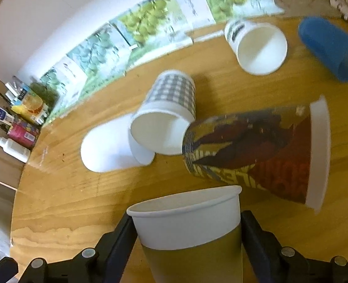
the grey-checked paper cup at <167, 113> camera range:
6.8 inches
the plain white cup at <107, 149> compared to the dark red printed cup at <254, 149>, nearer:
The dark red printed cup
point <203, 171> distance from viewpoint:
6.0 inches
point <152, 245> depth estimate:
3.2 inches
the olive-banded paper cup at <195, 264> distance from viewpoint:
2.9 inches
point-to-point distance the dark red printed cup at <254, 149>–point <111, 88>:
13.4 inches
